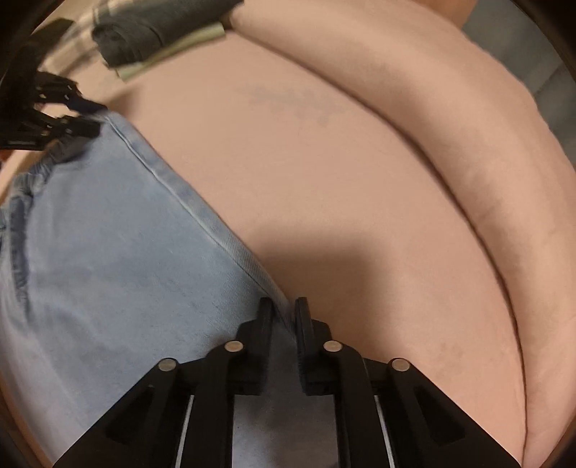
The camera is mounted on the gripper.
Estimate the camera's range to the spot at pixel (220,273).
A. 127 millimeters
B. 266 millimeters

A.

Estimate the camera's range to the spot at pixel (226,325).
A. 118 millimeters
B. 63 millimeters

A.

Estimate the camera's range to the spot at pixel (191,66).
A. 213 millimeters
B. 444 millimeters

A.

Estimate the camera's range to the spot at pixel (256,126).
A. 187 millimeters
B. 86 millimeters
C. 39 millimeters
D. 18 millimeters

A.

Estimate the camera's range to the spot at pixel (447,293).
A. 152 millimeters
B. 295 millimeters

A.

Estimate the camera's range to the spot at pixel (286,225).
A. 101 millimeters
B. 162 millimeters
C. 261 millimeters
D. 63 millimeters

B.

